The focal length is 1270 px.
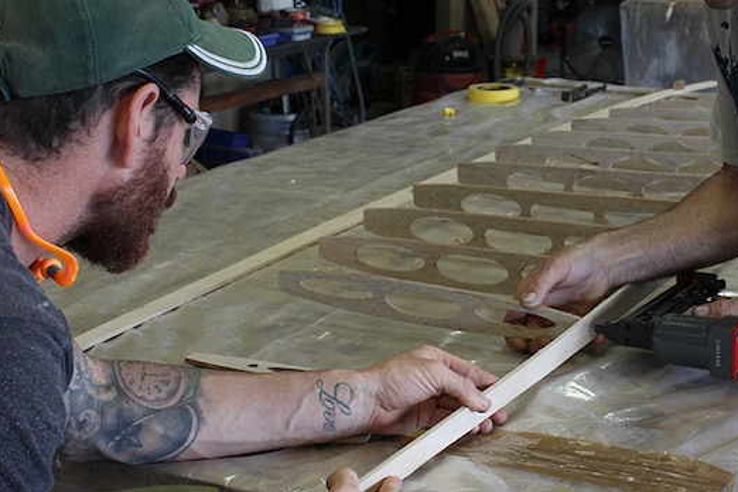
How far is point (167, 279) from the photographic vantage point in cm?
288

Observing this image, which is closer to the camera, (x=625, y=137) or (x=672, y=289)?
(x=672, y=289)

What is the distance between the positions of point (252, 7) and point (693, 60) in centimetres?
286

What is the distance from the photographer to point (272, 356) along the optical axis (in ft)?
7.69

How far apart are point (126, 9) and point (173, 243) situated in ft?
5.05

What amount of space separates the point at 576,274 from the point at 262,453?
0.78 m

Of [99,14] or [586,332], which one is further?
[586,332]

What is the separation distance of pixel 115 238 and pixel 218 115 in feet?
20.0

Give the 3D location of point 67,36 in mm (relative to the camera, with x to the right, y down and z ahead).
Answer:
(-371, -259, 1585)

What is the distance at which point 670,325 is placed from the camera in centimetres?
215

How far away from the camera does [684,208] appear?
2.56m

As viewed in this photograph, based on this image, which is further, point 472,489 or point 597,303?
point 597,303

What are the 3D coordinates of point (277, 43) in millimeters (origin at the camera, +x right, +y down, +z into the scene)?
(-500, -1114, 6995)

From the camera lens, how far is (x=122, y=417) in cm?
197

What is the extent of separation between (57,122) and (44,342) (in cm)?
33

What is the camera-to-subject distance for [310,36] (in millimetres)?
7212

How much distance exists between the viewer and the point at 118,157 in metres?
1.68

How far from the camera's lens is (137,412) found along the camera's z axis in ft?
6.50

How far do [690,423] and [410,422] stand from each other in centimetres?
45

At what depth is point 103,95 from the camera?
163cm

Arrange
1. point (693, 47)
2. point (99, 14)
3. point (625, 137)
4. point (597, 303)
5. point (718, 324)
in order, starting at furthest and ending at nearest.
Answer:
point (693, 47)
point (625, 137)
point (597, 303)
point (718, 324)
point (99, 14)

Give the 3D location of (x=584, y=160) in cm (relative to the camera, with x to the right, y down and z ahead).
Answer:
(61, -24, 359)

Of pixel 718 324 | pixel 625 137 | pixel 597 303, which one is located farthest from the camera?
pixel 625 137
